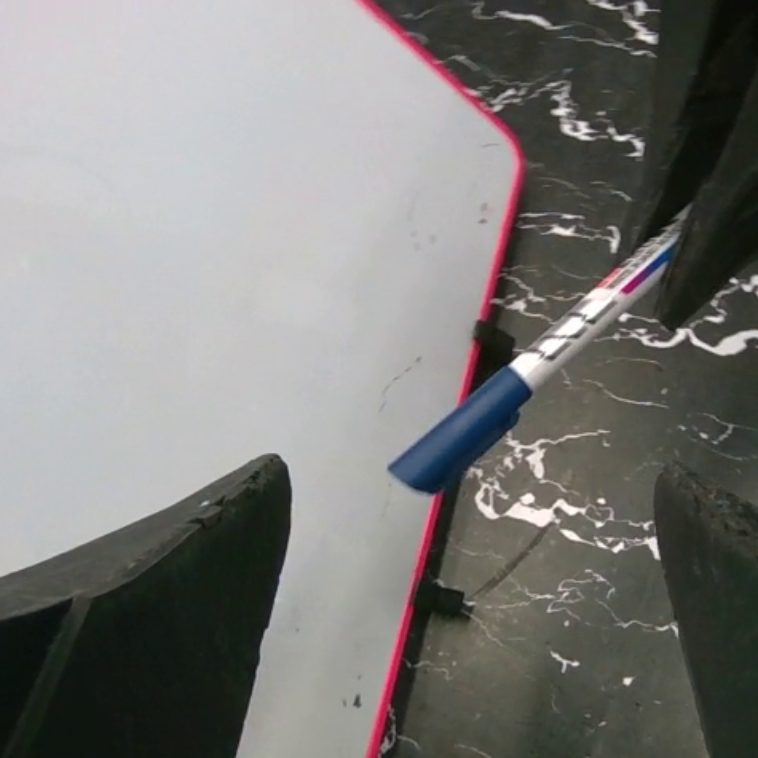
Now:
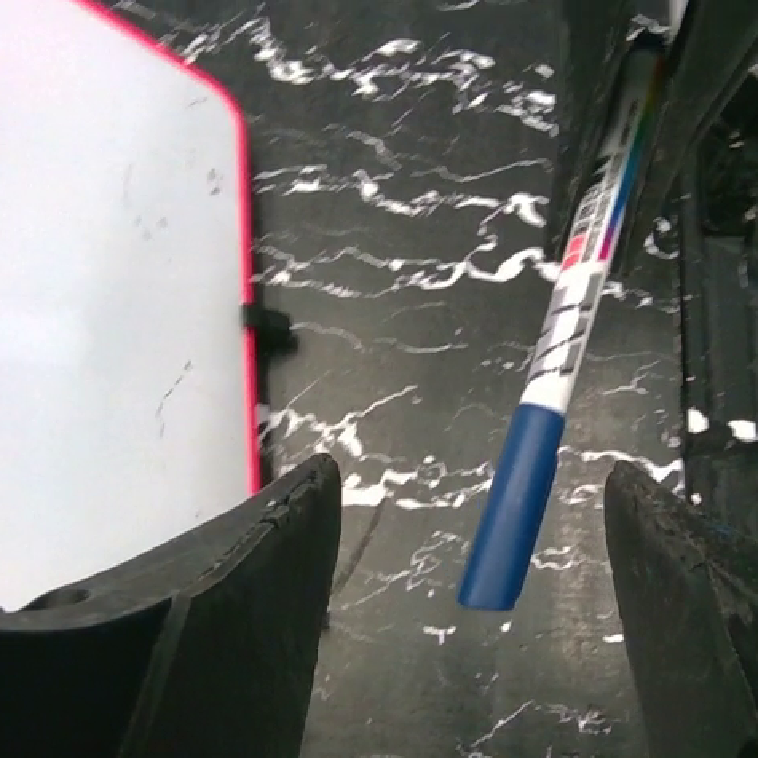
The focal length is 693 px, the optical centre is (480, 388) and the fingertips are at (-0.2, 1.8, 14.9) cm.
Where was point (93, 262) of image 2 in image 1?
[371, 260]
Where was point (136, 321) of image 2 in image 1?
[390, 314]
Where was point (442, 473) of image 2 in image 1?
[610, 517]
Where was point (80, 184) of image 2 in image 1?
[379, 196]
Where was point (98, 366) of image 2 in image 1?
[351, 344]
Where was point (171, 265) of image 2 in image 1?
[430, 276]
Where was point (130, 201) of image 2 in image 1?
[412, 217]
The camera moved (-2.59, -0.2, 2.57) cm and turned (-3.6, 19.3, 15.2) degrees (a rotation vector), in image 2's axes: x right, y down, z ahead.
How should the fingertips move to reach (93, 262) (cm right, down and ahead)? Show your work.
In image 1: (371, 260)
Lens distortion: small, but the point shifts too little to triangulate reliably
Estimated depth ≈ 30.4 cm
Right of the camera ≈ -17.2 cm
Down from the camera ≈ -5.6 cm
Offset = (right, down, depth) - fingertips = (-17.2, -5.6, 30.4) - (-0.2, 1.8, 14.9) = (-17.0, -7.4, 15.5) cm
Between the fingers? no
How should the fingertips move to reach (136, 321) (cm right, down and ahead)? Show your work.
In image 1: (390, 314)
Lens distortion: small, but the point shifts too little to triangulate reliably
Estimated depth ≈ 31.4 cm
Right of the camera = (x - centre x) * depth / focal length = (136 - 480) * 31.4 / 693 = -15.6 cm
Down from the camera = (y - centre y) * depth / focal length = (321 - 388) * 31.4 / 693 = -3.0 cm
Offset = (right, down, depth) - fingertips = (-15.6, -3.0, 31.4) - (-0.2, 1.8, 14.9) = (-15.4, -4.8, 16.5) cm
Between the fingers? no
